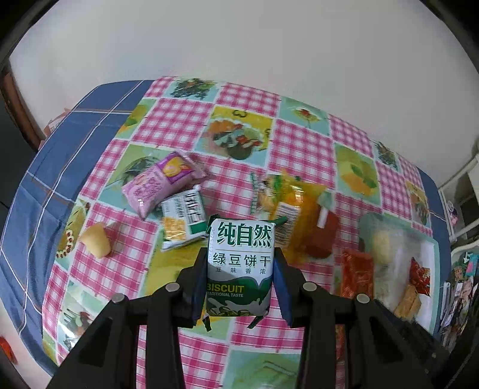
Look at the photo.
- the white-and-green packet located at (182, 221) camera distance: 20.2 cm
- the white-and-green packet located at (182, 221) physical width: 5.2 cm
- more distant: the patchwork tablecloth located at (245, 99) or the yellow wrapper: the patchwork tablecloth
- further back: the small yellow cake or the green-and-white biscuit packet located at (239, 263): the small yellow cake
